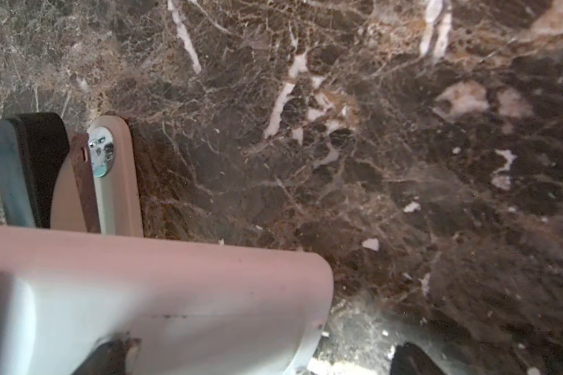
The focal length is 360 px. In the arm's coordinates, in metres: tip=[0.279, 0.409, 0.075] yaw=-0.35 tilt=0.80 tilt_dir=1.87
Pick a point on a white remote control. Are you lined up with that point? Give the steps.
White remote control: pixel (191, 311)
Spot straight below the gripper: (297, 331)
Gap right in the picture ≈ -0.016 m
Gap up in the picture ≈ 0.011 m
Picture right, in the arm's axes = (cos(yaw), sin(yaw)) = (cos(-0.35), sin(-0.35)) = (0.939, -0.343)
Picture up, in the arm's axes = (-sin(yaw), cos(yaw)) = (0.343, 0.939)
Move = gap right × picture right + gap up × picture up = -0.016 × (0.939, -0.343) + 0.011 × (0.343, 0.939) = (-0.011, 0.016) m
New position = tip + move = (0.279, 0.409) + (-0.011, 0.016) = (0.268, 0.425) m
Length of the move = √((-0.011)² + 0.016²) = 0.019 m
Lined up (within 0.02 m)? 0.019 < 0.02, so yes
